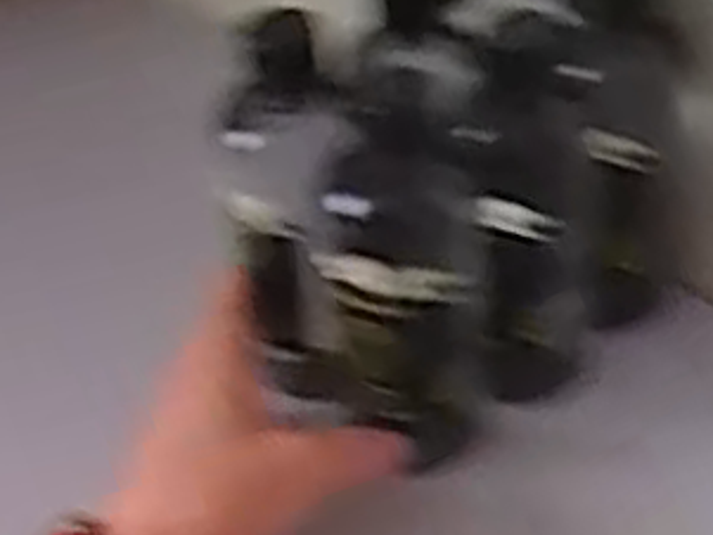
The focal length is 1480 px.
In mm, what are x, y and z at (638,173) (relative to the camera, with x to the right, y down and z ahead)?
(116, -39, 606)

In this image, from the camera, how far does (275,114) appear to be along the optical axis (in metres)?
0.567

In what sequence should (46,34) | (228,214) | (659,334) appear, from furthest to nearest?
1. (46,34)
2. (659,334)
3. (228,214)

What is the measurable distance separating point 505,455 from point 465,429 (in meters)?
0.020

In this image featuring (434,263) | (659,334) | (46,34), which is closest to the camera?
(434,263)

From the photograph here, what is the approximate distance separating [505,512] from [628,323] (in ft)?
0.406

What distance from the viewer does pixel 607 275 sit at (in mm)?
648

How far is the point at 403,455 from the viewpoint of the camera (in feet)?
1.872

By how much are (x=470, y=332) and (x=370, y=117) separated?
9.3cm

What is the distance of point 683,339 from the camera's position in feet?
2.142

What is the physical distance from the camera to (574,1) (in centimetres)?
60.3

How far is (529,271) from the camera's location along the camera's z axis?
2.087 ft

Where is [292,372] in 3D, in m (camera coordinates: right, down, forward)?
(-0.026, 0.045, 0.632)

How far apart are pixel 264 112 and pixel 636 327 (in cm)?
20.0

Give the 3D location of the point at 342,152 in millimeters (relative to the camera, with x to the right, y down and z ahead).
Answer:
(-5, -41, 539)

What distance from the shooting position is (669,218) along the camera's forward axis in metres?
0.633

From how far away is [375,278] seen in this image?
0.529 metres

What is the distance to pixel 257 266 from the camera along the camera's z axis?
607 mm

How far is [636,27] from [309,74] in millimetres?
135

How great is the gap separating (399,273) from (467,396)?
8.9cm

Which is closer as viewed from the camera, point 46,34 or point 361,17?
point 361,17

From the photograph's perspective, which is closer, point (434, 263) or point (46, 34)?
point (434, 263)
